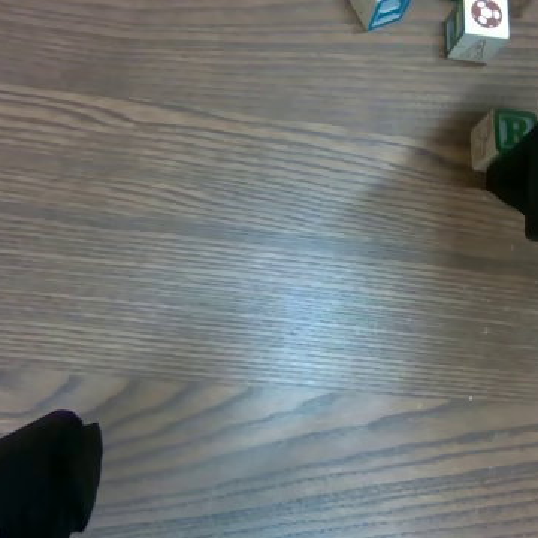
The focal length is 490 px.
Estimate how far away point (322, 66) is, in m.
0.315
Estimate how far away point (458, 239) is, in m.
0.309
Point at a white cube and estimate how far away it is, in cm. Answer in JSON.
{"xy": [477, 23], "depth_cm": 30.6}
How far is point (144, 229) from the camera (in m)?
0.276
